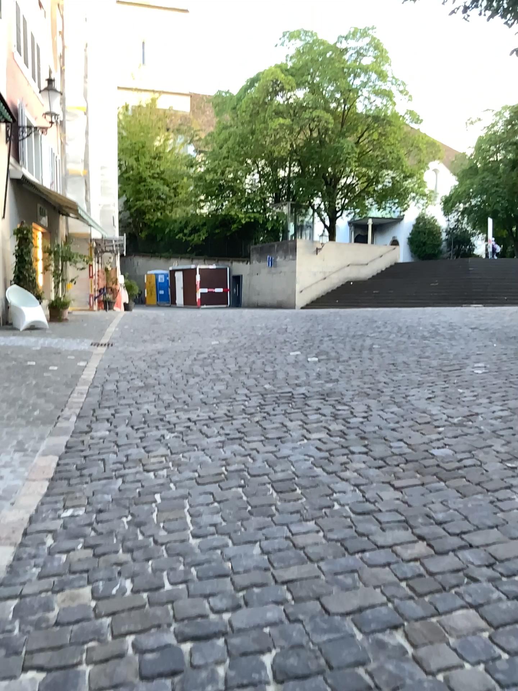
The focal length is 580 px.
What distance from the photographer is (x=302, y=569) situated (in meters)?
2.47

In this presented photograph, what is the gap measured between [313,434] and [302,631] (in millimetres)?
2403

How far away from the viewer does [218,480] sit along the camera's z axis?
3.54 meters

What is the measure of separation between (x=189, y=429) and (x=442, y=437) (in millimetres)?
1965

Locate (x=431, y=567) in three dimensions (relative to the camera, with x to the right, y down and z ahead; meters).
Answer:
(0.75, 0.98, 2.47)

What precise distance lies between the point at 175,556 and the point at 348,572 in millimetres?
783

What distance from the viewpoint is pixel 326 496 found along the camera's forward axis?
324cm

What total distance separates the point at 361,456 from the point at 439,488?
69cm

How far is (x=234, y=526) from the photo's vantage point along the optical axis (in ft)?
9.55

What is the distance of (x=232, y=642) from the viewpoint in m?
2.01

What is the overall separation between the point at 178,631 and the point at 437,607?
976 millimetres

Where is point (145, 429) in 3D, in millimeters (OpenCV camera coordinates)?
(-915, 744, 4699)

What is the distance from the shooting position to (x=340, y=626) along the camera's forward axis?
2.09 m

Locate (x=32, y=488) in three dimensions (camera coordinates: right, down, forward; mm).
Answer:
(-1360, 908, 3475)

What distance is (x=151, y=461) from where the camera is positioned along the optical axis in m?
3.91

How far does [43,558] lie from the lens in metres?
2.61

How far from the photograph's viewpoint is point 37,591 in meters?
2.34
